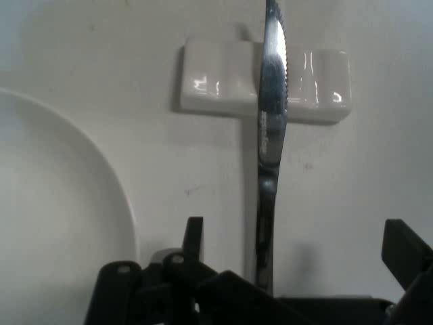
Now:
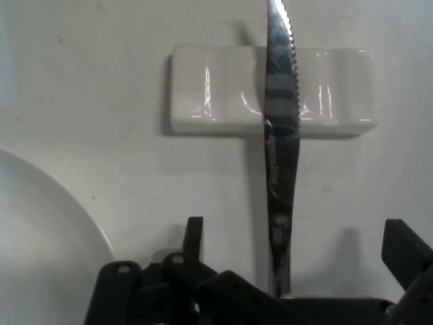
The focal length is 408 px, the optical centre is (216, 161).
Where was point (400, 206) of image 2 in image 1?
[370, 184]
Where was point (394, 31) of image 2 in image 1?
[369, 40]
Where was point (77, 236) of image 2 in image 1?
[97, 187]
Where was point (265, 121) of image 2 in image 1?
[259, 101]
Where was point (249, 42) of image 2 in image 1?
[248, 38]
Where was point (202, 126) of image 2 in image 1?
[207, 104]
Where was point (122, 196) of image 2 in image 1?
[135, 161]
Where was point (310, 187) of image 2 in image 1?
[295, 163]
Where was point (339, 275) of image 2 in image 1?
[317, 238]
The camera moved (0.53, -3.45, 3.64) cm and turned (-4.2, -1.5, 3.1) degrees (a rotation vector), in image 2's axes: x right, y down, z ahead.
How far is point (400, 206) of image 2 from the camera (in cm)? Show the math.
Match in image 1: (370, 184)
Lens distortion: small
Corrected for the turn = (370, 184) rotated by (4.2, 1.5, -3.1) degrees = (382, 145)
Shift in y = 145 − 206 = -61 px
Pixels from centre = 145 − 161 = -16 px
Depth = (focal length × move down − pixels from centre × move ahead) / shift = (408 × (-3.45) − (-16) × 3.64) / (-61) = (-1407.6 − (-58.24)) / (-61) = -1349.36 / (-61) = 22.1 cm
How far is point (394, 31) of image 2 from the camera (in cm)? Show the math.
Match in image 1: (369, 40)
Lens distortion: small
Corrected for the turn = (369, 40) rotated by (4.2, 1.5, -3.1) degrees = (378, -4)
Shift in y = -4 − 31 = -35 px
Pixels from centre = -4 − 161 = -165 px
Depth = (focal length × move down − pixels from centre × move ahead) / shift = (408 × (-3.45) − (-165) × 3.64) / (-35) = (-1407.6 − (-600.6)) / (-35) = -807 / (-35) = 23.1 cm
